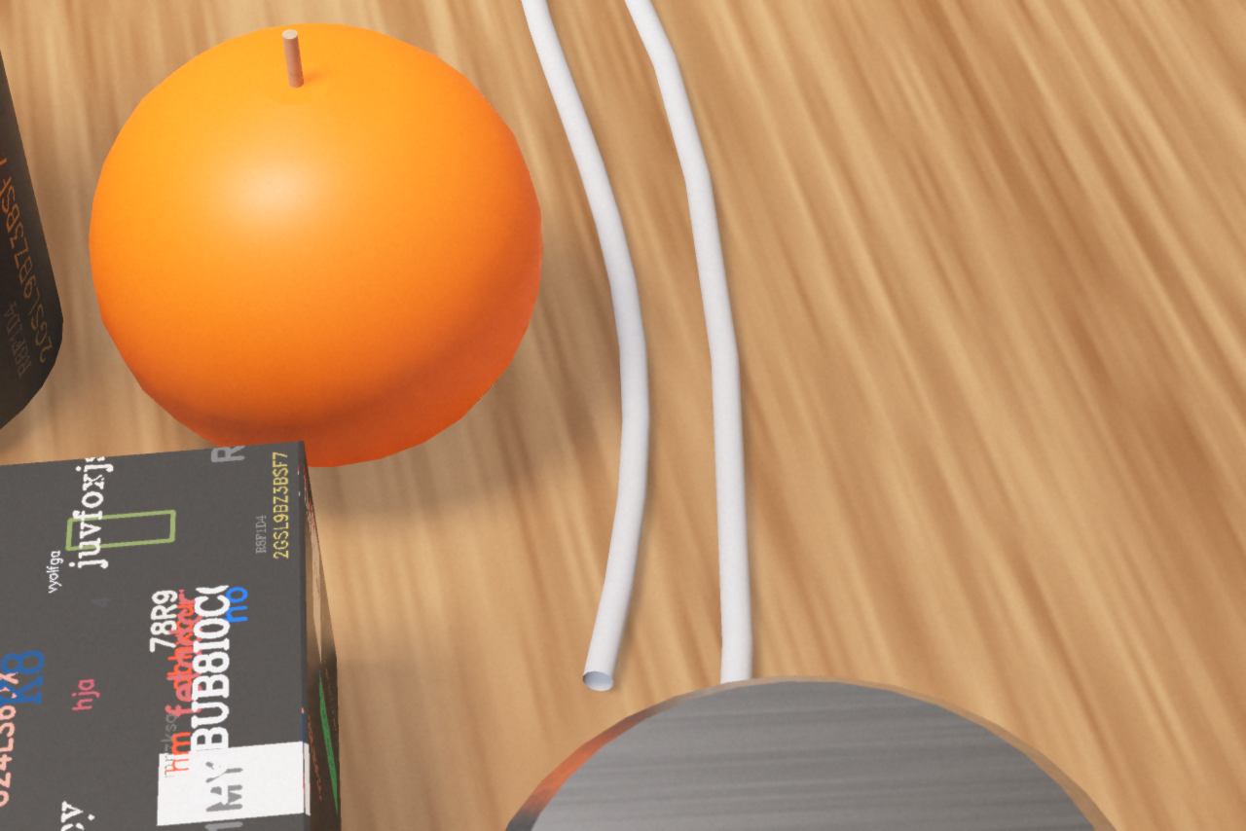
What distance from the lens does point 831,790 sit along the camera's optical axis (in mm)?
283

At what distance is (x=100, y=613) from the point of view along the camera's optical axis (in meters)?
0.37

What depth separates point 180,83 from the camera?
43.8 cm

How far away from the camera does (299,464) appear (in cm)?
39.4

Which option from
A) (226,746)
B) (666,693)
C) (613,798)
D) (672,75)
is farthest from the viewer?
(672,75)

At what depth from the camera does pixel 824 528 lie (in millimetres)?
456

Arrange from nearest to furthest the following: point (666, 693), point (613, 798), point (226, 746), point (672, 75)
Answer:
point (613, 798), point (226, 746), point (666, 693), point (672, 75)

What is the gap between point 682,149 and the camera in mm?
522

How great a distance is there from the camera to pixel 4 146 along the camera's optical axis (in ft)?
1.45

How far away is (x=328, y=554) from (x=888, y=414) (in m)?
0.11

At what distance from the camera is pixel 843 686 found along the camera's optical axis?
29.3cm

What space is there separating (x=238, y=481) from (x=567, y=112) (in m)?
0.16

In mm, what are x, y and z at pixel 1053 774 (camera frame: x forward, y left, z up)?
(286, -48, -40)

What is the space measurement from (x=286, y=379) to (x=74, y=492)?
0.05 metres

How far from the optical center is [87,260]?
1.667 feet

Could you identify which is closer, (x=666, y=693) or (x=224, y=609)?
(x=224, y=609)

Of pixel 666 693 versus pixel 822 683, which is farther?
pixel 666 693

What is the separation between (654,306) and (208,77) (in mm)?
104

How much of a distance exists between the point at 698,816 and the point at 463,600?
169 mm

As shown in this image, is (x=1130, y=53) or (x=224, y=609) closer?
(x=224, y=609)

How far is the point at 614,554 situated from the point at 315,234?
7.7cm

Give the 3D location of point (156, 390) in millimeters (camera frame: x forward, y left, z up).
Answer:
(441, 80, 4)

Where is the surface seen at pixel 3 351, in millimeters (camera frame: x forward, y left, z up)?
(460, 110, 11)
